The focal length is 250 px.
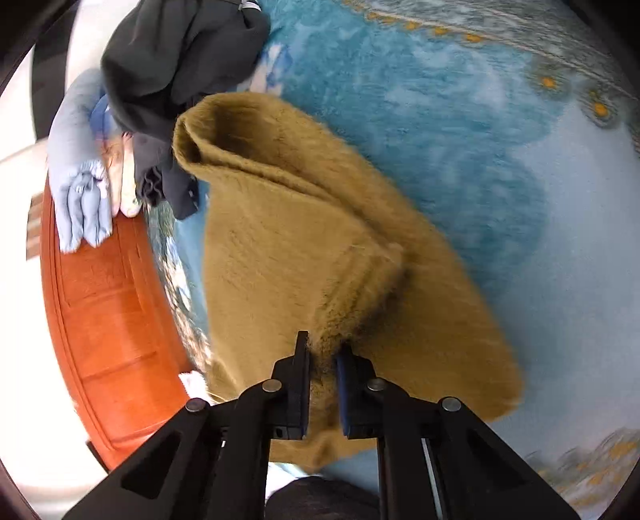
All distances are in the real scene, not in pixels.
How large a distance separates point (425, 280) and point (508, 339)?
61 mm

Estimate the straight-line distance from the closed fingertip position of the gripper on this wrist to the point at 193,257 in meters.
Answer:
0.414

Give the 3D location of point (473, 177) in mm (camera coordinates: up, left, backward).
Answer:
(49, -77, -98)

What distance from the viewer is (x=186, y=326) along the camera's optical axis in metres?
0.675

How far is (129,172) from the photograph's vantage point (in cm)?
60.7

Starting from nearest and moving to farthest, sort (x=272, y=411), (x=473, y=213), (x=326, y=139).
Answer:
1. (x=272, y=411)
2. (x=473, y=213)
3. (x=326, y=139)

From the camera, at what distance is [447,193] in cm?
11.1

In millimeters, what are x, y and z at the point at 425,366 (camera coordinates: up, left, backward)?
(-54, -63, -130)

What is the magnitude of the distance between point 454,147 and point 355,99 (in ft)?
0.239

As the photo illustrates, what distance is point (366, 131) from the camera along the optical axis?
5.21 inches

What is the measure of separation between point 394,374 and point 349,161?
0.430 feet

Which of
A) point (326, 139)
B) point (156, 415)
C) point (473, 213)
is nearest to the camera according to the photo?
point (473, 213)

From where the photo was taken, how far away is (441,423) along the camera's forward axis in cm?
6.0

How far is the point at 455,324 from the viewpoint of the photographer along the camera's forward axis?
0.116 meters

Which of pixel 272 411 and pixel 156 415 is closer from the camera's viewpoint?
pixel 272 411

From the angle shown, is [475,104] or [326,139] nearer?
[475,104]

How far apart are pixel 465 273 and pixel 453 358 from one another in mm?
49

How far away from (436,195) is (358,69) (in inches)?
3.97

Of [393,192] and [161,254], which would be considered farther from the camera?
[161,254]

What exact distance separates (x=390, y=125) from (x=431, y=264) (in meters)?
0.083

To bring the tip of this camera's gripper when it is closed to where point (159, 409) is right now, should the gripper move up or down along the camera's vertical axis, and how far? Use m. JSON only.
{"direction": "down", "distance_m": 0.475}

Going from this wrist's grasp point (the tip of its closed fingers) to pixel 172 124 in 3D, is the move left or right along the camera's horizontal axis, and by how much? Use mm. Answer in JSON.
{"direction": "left", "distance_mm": 164}

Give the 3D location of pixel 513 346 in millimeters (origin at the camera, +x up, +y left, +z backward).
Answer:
(-39, -107, -100)

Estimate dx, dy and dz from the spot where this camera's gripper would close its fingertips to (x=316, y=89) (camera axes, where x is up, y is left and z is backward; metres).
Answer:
(0.173, 0.003, -0.014)

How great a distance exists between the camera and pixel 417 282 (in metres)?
0.122

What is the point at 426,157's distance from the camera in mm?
113

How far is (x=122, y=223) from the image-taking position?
793 mm
